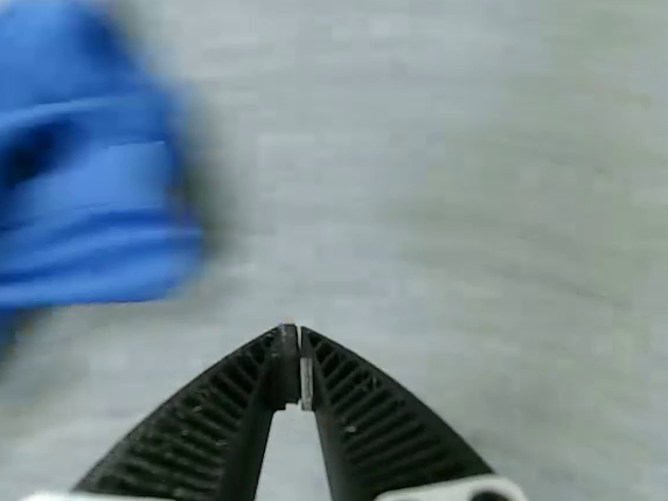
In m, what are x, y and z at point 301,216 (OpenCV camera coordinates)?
(-0.012, -0.013, 0.201)

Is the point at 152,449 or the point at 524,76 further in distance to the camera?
the point at 524,76

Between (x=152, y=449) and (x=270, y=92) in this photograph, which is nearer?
(x=152, y=449)

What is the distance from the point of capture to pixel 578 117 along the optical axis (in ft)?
0.68

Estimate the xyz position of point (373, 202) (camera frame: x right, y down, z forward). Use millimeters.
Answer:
(15, -18, 202)

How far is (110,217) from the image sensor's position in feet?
0.63

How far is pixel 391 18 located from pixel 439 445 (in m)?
0.16

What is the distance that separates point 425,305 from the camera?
0.680ft

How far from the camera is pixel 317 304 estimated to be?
20.4cm

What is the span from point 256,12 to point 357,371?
0.14 meters

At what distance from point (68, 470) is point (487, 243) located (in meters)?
0.18

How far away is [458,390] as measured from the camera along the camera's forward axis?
0.693 ft

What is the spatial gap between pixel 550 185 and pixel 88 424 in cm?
19.9

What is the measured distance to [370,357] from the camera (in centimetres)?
20.8

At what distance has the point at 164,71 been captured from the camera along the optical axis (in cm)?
19.7

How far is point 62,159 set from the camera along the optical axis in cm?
19.4

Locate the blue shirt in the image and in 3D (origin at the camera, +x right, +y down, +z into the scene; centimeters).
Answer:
[65, 203], at (-9.7, -1.7, 19.1)
